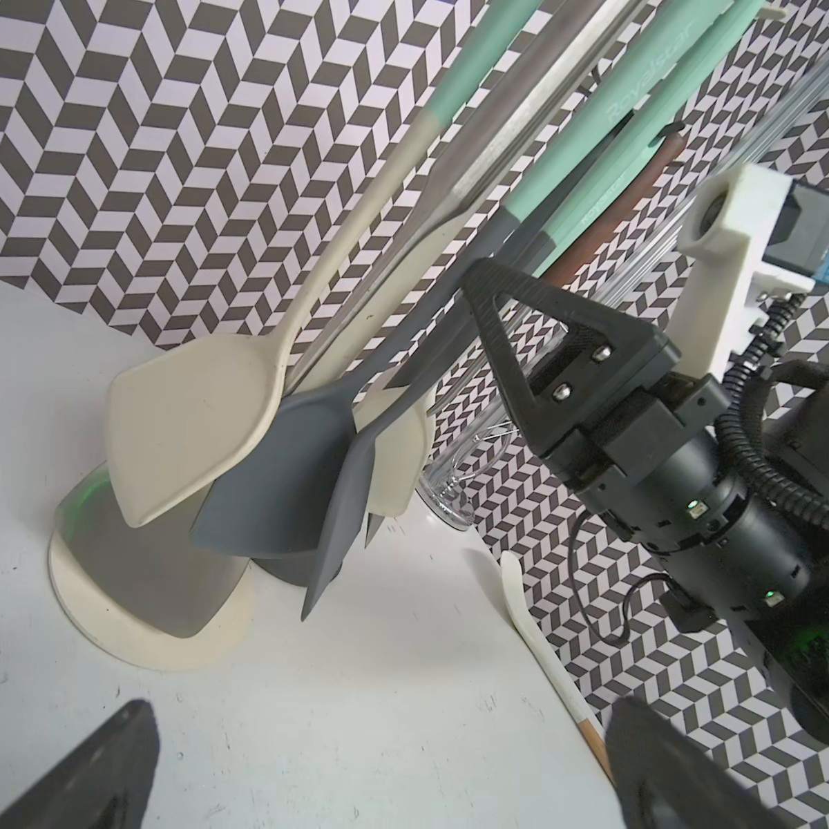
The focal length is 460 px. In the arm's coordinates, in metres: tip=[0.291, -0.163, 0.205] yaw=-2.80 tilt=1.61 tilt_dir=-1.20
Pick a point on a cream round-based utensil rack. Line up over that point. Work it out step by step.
Cream round-based utensil rack: pixel (109, 617)
Where the gripper would land: below the picture
Offset right in the picture ≈ -0.043 m
Offset up in the picture ≈ 0.143 m
Picture right, in the arm's axes = (cos(yaw), sin(yaw)) = (cos(-2.80), sin(-2.80)) = (-0.942, -0.335)
Picture up, in the arm's axes = (-sin(yaw), cos(yaw)) = (0.335, -0.942)
Move = offset right × picture right + offset up × picture up = -0.043 × (-0.942, -0.335) + 0.143 × (0.335, -0.942) = (0.088, -0.120) m
New position = tip + move = (0.291, -0.163) + (0.088, -0.120) = (0.379, -0.283) m
Length of the move = √(0.088² + (-0.120)²) = 0.149 m
Already lined up (within 0.02 m)? 0.149 ≥ 0.02, so no
